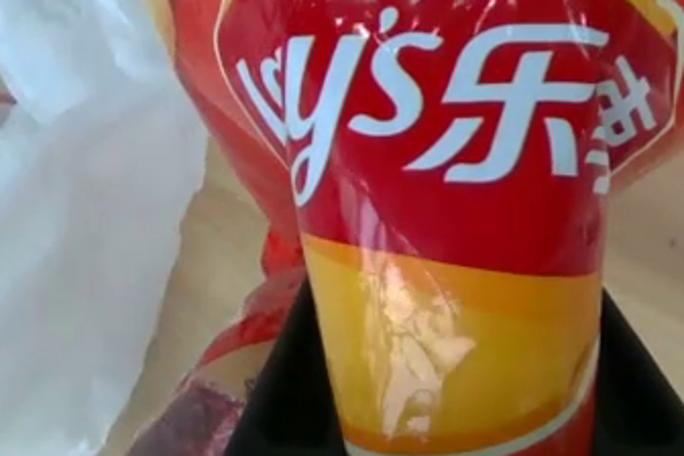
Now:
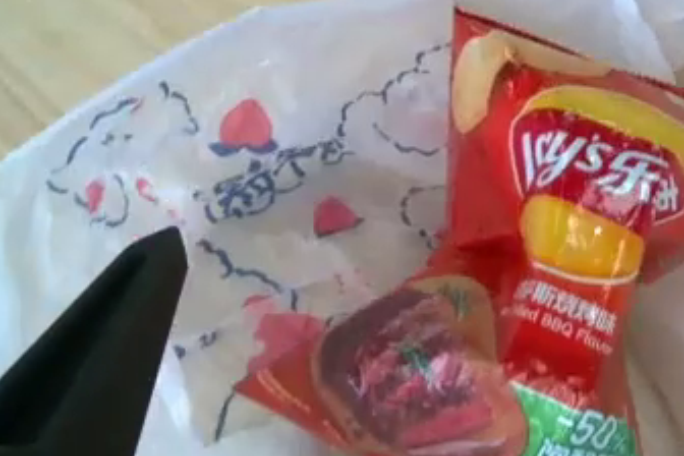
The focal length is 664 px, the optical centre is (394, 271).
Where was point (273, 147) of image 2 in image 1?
out of view
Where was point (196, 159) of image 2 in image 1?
out of view
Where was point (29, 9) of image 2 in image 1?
out of view
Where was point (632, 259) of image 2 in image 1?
moved
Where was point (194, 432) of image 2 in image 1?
out of view
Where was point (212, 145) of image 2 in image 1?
out of view
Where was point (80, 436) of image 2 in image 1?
on the gripper
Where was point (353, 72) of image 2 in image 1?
out of view
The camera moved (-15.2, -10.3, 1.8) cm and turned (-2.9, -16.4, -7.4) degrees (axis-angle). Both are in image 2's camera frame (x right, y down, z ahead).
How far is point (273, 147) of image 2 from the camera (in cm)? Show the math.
Match in image 1: out of view, so can't triangulate
Estimated depth ≈ 29.3 cm
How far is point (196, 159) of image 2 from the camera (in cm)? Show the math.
Match in image 1: out of view, so can't triangulate
Estimated depth ≈ 26.7 cm
